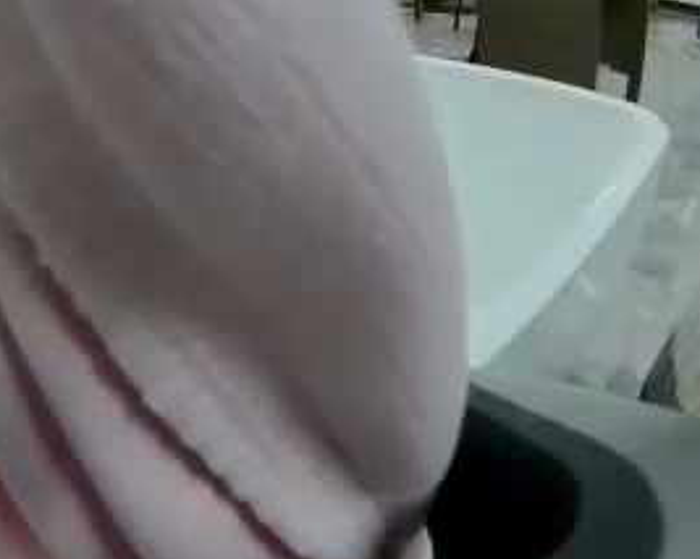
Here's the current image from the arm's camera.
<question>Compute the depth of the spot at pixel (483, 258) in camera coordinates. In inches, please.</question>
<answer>34.2 inches</answer>
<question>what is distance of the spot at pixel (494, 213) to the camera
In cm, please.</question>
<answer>84.1 centimeters</answer>
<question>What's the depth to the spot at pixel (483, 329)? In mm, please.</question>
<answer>868 millimeters</answer>
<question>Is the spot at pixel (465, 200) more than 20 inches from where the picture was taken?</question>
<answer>yes</answer>
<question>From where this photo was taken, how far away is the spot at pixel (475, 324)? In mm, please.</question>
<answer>881 millimeters</answer>
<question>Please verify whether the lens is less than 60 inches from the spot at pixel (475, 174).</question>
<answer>yes</answer>
